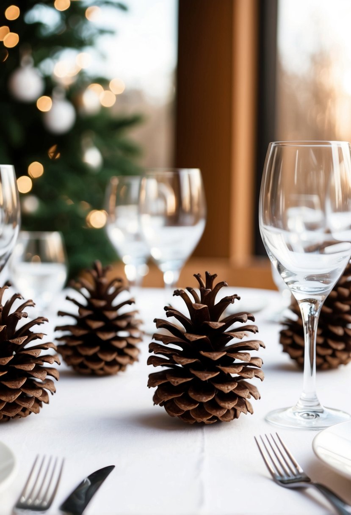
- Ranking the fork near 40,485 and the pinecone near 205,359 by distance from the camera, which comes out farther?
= pinecone
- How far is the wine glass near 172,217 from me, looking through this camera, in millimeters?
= 1027
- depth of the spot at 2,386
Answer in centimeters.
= 66.9
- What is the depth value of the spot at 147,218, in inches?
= 40.3
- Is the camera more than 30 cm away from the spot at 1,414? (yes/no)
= yes
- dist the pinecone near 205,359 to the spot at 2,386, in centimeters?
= 14.9
